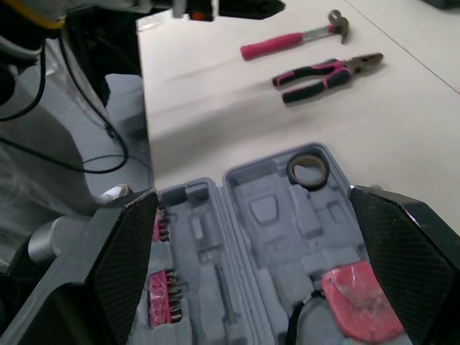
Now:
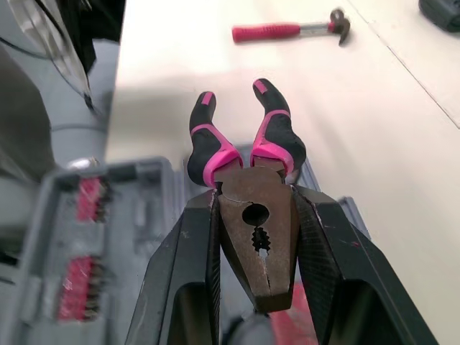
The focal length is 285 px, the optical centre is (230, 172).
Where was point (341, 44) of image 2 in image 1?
[343, 42]
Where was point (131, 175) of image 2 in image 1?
[181, 196]
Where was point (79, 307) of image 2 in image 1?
[165, 312]
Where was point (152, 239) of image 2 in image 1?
[211, 249]
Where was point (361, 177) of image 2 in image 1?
[384, 164]
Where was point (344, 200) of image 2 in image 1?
[372, 188]
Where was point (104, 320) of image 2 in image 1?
[188, 320]
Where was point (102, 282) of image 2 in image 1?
[178, 290]
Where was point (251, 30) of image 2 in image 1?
[258, 46]
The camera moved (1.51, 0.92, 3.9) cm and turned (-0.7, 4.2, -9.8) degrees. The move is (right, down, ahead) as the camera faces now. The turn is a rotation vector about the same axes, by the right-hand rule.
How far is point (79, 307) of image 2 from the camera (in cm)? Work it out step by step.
Same point in image 1: (165, 312)
Lens distortion: small
With the camera's turn undone = (165, 312) rotated by (0.7, -4.2, 9.8) degrees = (120, 296)
Shift in x = 120 − 79 = 41 px
Pixels from centre = 120 − 230 = -110 px
Depth = (focal length × move right − pixels from centre × move ahead) ÷ shift = (285 × 1.51 − (-110) × 3.9) ÷ 41 = (430.35 − (-429)) ÷ 41 = 859.35 ÷ 41 = 21.0 cm
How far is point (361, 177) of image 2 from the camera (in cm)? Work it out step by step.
Same point in image 1: (384, 164)
Lens distortion: small
With the camera's turn undone = (384, 164) rotated by (0.7, -4.2, 9.8) degrees = (358, 185)
Shift in y = 185 − 177 = 8 px, too small to triangulate
Depth ≈ 27.1 cm
